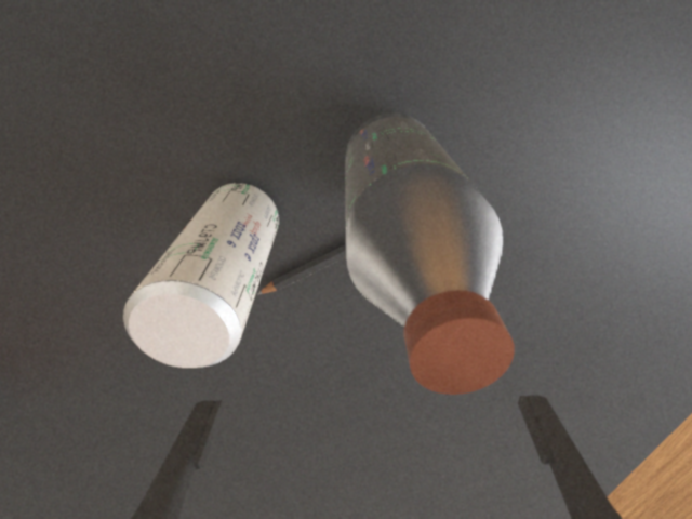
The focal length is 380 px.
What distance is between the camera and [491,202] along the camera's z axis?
0.293 meters

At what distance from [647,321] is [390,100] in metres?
0.324

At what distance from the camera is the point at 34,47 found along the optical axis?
0.241 meters

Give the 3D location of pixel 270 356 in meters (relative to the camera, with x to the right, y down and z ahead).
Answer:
(-0.072, 0.093, 0.374)

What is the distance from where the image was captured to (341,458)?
46.2 cm

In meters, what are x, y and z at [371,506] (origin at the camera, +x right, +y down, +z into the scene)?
(0.035, 0.335, 0.518)

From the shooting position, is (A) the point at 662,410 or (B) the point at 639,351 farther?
(A) the point at 662,410

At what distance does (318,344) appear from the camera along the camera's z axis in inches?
14.44

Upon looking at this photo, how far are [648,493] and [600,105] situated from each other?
215.8cm

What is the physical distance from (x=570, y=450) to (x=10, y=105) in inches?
13.90

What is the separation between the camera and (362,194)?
0.164 meters

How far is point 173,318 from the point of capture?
178mm

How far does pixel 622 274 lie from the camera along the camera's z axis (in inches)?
12.88

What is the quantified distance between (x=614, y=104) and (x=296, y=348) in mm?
322

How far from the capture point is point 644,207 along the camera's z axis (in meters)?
0.295

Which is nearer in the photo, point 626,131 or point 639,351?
point 626,131

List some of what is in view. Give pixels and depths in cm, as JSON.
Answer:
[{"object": "can", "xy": [205, 281], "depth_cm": 17.8}, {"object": "bottle", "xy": [425, 253], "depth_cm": 12.6}]

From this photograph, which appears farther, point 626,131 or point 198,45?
point 626,131
